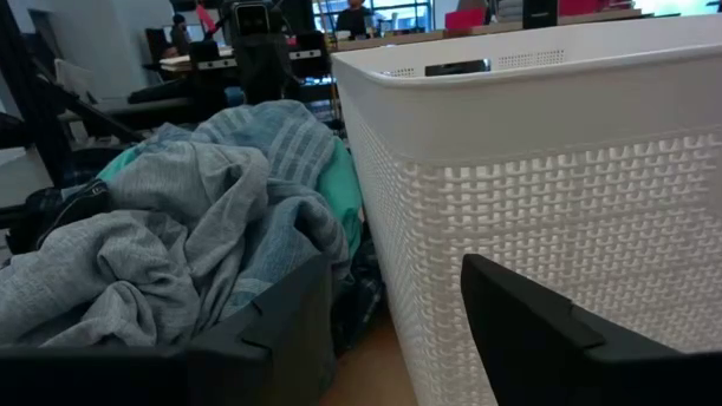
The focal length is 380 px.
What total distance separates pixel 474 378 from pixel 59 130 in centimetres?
75.8

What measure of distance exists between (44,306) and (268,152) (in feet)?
0.705

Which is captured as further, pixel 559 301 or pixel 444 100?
pixel 444 100

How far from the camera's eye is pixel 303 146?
37.6 centimetres

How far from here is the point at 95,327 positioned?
0.179 meters

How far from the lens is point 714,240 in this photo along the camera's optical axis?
5.45 inches

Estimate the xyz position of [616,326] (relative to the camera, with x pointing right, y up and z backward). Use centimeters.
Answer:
(4.4, -2.1, -6.5)

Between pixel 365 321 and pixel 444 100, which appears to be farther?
pixel 365 321

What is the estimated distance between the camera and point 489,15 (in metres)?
2.422

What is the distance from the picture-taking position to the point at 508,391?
80mm

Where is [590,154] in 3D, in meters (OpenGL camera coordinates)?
(0.071, 0.015, -0.118)

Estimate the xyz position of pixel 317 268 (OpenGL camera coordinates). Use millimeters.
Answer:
(-11, -16, -95)

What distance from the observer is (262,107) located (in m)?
0.419

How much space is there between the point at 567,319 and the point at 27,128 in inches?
32.27

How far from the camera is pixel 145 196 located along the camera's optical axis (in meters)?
0.263

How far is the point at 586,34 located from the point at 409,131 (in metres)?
0.414

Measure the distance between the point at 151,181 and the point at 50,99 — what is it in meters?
0.529

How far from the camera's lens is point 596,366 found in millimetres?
54

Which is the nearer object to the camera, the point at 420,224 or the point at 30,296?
the point at 420,224

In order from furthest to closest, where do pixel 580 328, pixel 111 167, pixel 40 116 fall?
1. pixel 40 116
2. pixel 111 167
3. pixel 580 328

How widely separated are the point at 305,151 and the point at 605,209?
28.6 cm

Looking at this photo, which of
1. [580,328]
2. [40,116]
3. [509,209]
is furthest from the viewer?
[40,116]

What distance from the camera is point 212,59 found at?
1.720ft
